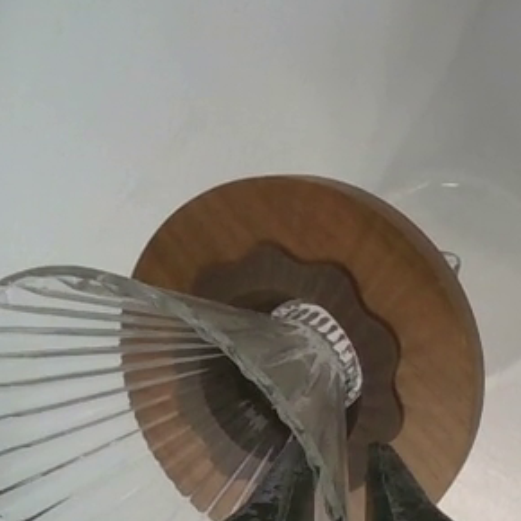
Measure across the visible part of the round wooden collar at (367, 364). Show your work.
Physical span ≈ 8.8 cm
Opposite edges: (224, 186), (455, 473)
Span in pixels = √((455 − 224)² + (473 − 186)²) = 368 px
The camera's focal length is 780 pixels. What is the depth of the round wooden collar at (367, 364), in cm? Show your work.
Distance = focal length × physical span / span in pixels = 780 × 8.8 / 368 = 18.7 cm
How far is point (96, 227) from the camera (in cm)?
38.6
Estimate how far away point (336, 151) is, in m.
0.326
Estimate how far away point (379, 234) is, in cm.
17.5
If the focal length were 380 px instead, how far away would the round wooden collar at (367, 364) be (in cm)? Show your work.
Distance = focal length × physical span / span in pixels = 380 × 8.8 / 368 = 9.1 cm
